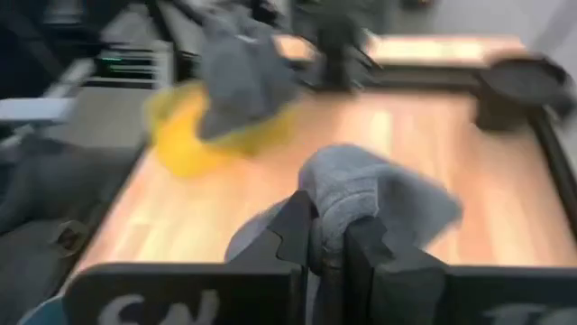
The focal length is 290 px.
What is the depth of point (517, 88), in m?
0.458
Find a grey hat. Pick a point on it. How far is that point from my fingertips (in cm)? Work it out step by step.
Where the fingertips would meet: at (316, 210), depth ≈ 10.9 cm
Grey hat: at (247, 75), depth ≈ 48.3 cm
Ahead = object depth - fingertip depth = 48.3 - 10.9 = 37.4 cm
Right of the fingertips ≈ -7.7 cm
Down from the fingertips ≈ -16.0 cm
Distance = √(ahead² + right² + down²) = √(37.4² + (-7.7)² + (-16.0)²) = 41.4 cm
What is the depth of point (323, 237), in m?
0.086
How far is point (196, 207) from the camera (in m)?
0.505
